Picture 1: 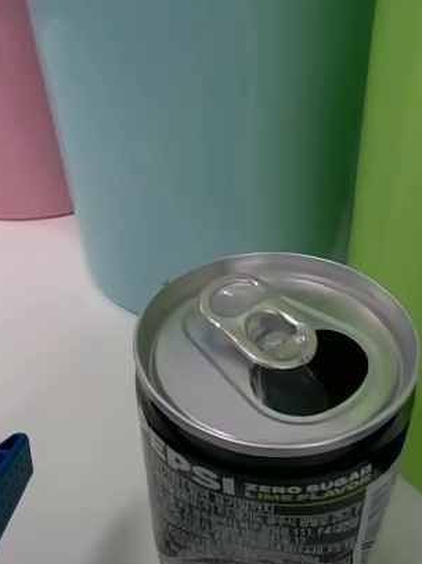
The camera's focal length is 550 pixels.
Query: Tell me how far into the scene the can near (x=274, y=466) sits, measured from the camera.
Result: The can near (x=274, y=466) sits about 8.4 centimetres away.
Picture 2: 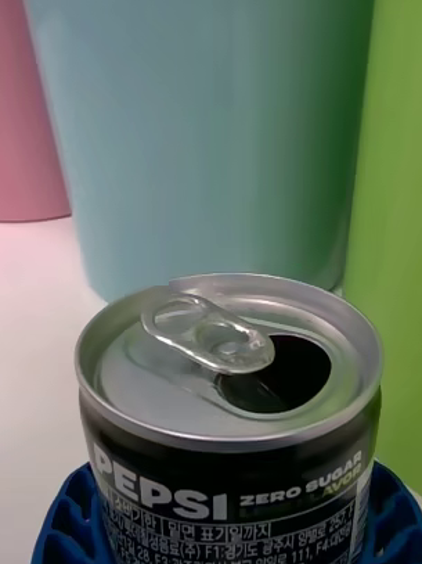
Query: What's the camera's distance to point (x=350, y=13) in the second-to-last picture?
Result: It's roughly 18.8 centimetres from the lens.
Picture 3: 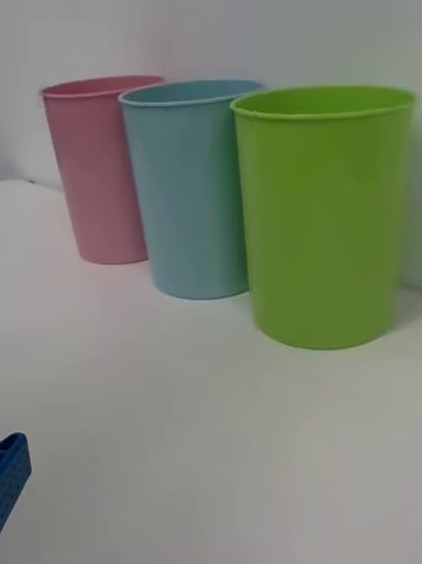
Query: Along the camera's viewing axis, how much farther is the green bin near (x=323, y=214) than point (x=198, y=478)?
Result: The gap is 6.1 centimetres.
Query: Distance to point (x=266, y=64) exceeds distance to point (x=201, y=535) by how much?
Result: Point (x=266, y=64) sits 27.7 centimetres further back.
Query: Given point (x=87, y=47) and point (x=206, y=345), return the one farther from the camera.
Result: Probably point (x=87, y=47).
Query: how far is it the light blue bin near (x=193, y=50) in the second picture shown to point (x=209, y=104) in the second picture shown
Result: My estimate is 1.9 centimetres.
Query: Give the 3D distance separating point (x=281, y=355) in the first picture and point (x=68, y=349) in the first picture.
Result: Looks like 17.4 centimetres.
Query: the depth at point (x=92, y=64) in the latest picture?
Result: Roughly 85.1 centimetres.
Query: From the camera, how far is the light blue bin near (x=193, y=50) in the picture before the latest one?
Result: Estimated at 18.3 centimetres.
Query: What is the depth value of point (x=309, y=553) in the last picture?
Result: Point (x=309, y=553) in the last picture sits about 33.0 centimetres away.
